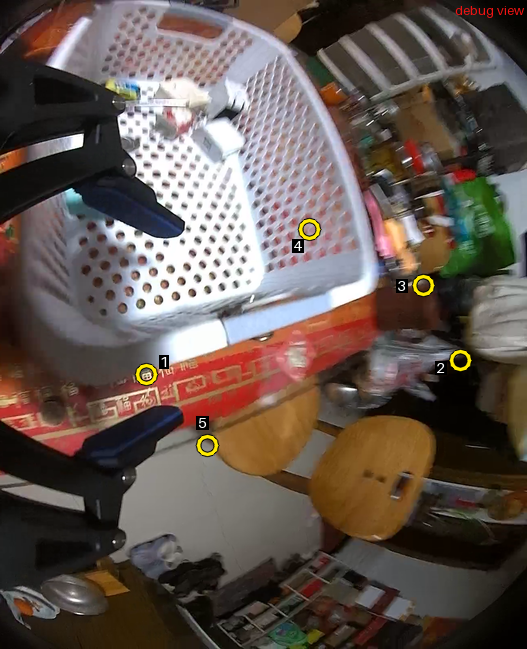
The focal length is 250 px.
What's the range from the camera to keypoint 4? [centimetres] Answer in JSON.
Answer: {"answer_cm": 20.6}
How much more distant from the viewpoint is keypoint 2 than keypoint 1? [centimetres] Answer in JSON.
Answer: {"answer_cm": 35.8}
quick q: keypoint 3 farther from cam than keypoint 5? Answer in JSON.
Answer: {"answer": false}
